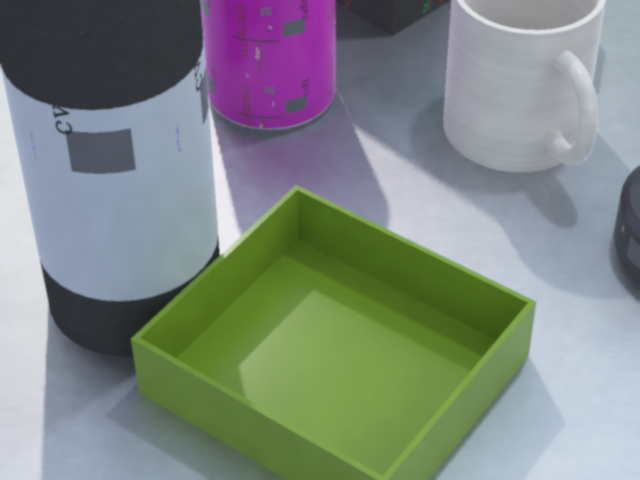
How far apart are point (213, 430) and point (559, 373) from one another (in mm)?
168

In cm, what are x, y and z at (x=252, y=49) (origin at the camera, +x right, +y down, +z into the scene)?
(-3.6, -10.2, 79.4)

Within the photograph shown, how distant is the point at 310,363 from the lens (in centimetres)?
71.2

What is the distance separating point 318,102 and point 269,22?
2.76 inches

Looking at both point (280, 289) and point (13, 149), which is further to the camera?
point (13, 149)

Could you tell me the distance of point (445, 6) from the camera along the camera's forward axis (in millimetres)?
921

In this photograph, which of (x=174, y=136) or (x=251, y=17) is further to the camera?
(x=251, y=17)

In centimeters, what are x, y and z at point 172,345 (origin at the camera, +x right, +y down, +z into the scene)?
(-7.0, 5.0, 70.7)

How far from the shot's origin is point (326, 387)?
0.702 meters

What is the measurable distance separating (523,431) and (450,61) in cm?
21.8

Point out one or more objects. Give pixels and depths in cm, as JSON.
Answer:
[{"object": "tray", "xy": [334, 347], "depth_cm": 71.9}]

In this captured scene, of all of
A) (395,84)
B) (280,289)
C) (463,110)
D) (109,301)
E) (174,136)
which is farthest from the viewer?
(395,84)

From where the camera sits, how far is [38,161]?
0.644 m

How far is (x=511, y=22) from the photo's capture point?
2.743ft

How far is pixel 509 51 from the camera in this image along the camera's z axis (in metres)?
0.757

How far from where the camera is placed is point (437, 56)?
2.906 ft

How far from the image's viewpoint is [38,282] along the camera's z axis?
75.6cm

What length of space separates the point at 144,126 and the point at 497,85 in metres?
0.227
